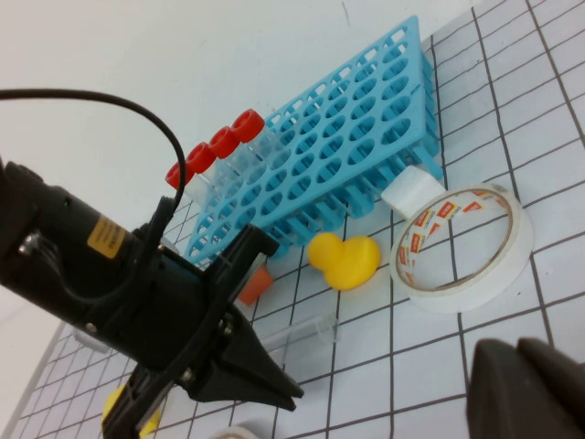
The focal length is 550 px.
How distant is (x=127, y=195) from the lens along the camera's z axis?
82.9 cm

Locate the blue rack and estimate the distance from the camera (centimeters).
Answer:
(366, 137), 44.1 centimeters

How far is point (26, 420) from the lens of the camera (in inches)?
26.31

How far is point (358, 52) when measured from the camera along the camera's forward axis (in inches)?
24.18

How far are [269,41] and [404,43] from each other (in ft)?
0.572

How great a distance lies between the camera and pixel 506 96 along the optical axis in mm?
440

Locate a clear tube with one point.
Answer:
(306,332)

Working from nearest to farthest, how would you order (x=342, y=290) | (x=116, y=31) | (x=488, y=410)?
(x=488, y=410) < (x=342, y=290) < (x=116, y=31)

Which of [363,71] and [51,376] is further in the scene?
[51,376]

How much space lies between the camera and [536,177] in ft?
1.202

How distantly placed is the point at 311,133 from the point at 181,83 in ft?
0.783

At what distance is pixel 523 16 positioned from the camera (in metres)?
0.493

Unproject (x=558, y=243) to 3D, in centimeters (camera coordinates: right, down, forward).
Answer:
(15.8, 0.9, 32.4)

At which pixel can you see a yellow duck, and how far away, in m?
(345, 261), 0.407 m

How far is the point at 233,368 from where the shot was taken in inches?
12.41

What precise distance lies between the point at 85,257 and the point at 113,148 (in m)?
0.525

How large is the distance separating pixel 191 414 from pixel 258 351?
16.6cm

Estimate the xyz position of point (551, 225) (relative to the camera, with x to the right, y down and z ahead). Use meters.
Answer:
(0.160, -0.001, 0.335)

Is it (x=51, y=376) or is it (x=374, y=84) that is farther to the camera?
(x=51, y=376)

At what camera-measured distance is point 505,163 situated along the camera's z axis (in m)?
0.394
